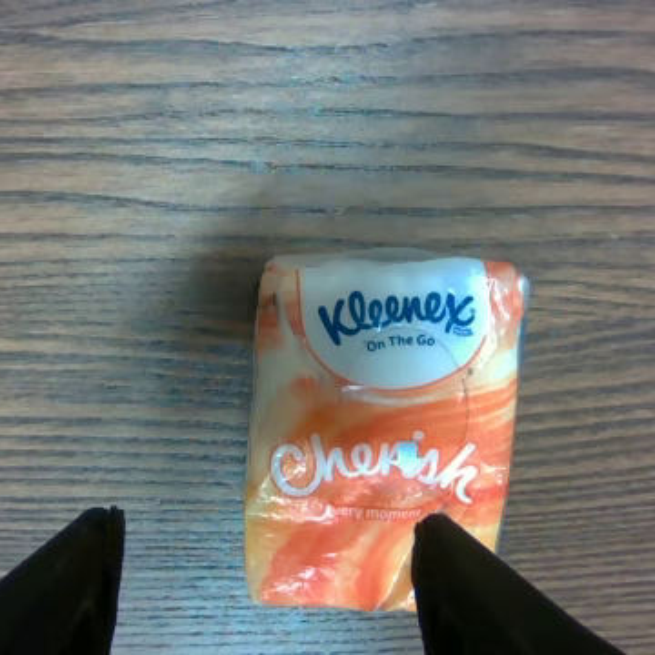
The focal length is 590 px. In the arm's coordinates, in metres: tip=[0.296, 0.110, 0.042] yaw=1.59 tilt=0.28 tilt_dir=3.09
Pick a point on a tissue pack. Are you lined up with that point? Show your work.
Tissue pack: at (395, 428)
Spot straight below the gripper: (268, 477)
Gap right in the picture ≈ 0.025 m
Gap up in the picture ≈ 0.012 m
Picture right, in the arm's axes = (cos(yaw), sin(yaw)) = (cos(1.59), sin(1.59)) = (-0.019, 1.000)
Picture up, in the arm's axes = (-sin(yaw), cos(yaw)) = (-1.000, -0.019)
Move = gap right × picture right + gap up × picture up = 0.025 × (-0.019, 1.000) + 0.012 × (-1.000, -0.019) = (-0.012, 0.025) m
New position = tip + move = (0.296, 0.110) + (-0.012, 0.025) = (0.284, 0.135) m
Distance to move = √((-0.012)² + 0.025²) = 0.028 m
Lined up (within 0.02 m)? 0.028 ≥ 0.02, so no
